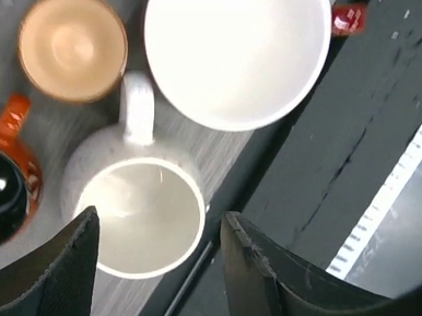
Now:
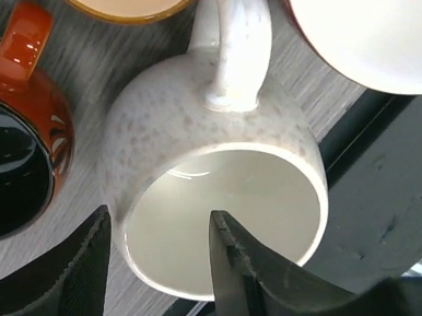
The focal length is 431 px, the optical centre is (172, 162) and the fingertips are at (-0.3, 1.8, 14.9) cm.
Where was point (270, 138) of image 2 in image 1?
[159, 156]
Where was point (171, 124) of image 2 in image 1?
[103, 153]
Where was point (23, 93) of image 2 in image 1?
[11, 146]
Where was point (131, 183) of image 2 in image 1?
[79, 188]
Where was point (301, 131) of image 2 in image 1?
[181, 155]
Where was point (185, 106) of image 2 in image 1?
[111, 144]
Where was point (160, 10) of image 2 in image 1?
[94, 93]
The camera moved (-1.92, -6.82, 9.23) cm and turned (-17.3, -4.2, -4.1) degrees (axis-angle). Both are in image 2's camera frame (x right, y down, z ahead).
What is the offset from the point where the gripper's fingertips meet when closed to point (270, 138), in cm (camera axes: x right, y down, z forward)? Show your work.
In image 1: (159, 156)
Lens distortion: small
Without the rotation = (159, 156) rotated by (17.3, 4.2, 4.1) degrees = (196, 21)
Shift in y = 21 - 138 = -117 px
Pixels from centre = 21 - 162 = -141 px
Depth = (focal length · move down - pixels from centre · move ahead) / shift = (431 · (-6.82) - (-141) · 9.23) / (-117) = (-2939.42 - (-1301.43)) / (-117) = -1637.99 / (-117) = 14.0 cm
Right of the camera = (x - centre x) · depth / focal length = (270 - 172) · 14.0 / 431 = 3.2 cm
Down from the camera = (y - centre y) · depth / focal length = (138 - 162) · 14.0 / 431 = -0.8 cm
From the fingertips = (right, down, depth) - fingertips = (3.2, -0.8, 14.0) - (-0.3, 1.8, 14.9) = (3.5, -2.6, -0.9) cm
Between the fingers? no
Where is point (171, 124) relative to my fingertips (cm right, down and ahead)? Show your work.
In image 1: (103, 153)
Lens distortion: small
Without the rotation = (103, 153) rotated by (17.3, 4.2, 4.1) degrees = (138, 14)
Shift in y = 14 - 124 = -110 px
Pixels from centre = 14 - 162 = -148 px
Depth = (focal length · move down - pixels from centre · move ahead) / shift = (431 · (-6.82) - (-148) · 9.23) / (-110) = (-2939.42 - (-1366.04)) / (-110) = -1573.38 / (-110) = 14.3 cm
Right of the camera = (x - centre x) · depth / focal length = (171 - 172) · 14.3 / 431 = 0.0 cm
Down from the camera = (y - centre y) · depth / focal length = (124 - 162) · 14.3 / 431 = -1.3 cm
From the fingertips = (right, down, depth) - fingertips = (0.0, -1.3, 14.3) - (-0.3, 1.8, 14.9) = (0.3, -3.1, -0.6) cm
Between the fingers? no
